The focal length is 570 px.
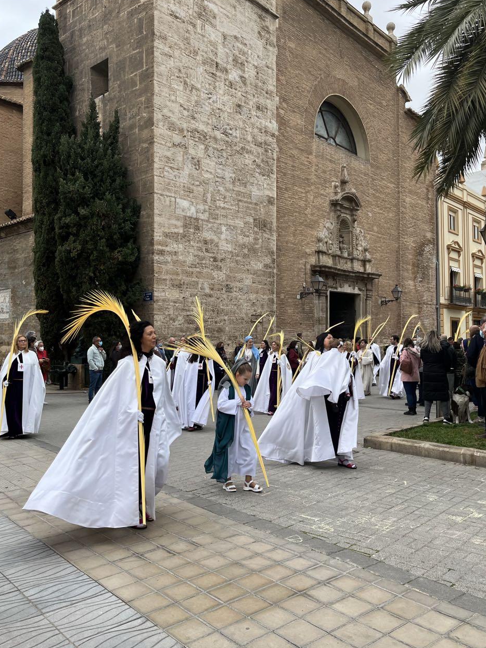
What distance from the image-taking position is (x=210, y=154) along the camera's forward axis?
739 inches

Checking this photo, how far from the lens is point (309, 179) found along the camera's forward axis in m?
23.8

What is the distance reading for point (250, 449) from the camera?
21.4 ft

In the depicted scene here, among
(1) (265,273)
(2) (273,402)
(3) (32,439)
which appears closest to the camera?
(3) (32,439)

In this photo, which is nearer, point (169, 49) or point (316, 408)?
point (316, 408)

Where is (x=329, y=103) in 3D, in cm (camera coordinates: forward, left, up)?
(2652, -403, 1032)

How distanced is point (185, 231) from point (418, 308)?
57.6 ft

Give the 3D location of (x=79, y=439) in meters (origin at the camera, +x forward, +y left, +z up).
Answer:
(5.00, 1.42, -1.00)

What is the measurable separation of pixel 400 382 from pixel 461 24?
31.8ft

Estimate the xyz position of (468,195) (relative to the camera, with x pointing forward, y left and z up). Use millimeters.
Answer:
(39293, -15620, 8902)

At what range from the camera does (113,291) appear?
55.8ft

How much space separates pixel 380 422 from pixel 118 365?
7861 millimetres

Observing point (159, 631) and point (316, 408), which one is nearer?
point (159, 631)

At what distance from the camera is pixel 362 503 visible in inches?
236

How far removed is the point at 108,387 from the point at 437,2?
10.3 meters

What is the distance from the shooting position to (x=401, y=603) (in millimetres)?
3690

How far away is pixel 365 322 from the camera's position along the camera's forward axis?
26534 millimetres

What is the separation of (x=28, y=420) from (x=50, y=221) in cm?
1001

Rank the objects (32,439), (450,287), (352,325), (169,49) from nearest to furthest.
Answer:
(32,439)
(169,49)
(352,325)
(450,287)

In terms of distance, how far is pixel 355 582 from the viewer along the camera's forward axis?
13.1 ft

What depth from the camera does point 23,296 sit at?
21.3 meters

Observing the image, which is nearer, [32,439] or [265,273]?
[32,439]

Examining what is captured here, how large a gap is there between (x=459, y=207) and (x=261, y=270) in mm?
23073
